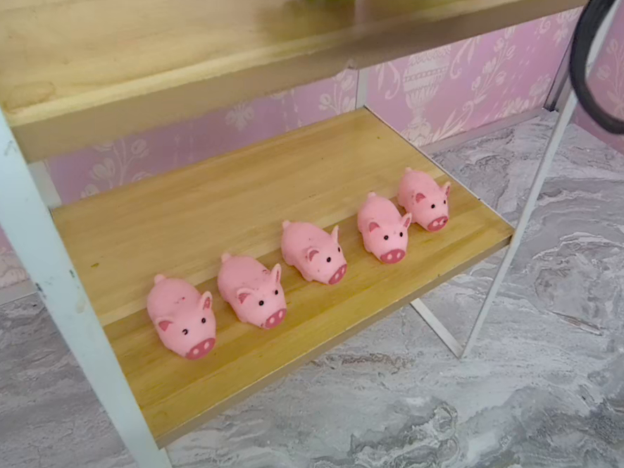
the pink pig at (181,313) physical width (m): 0.04
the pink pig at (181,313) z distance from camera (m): 0.26
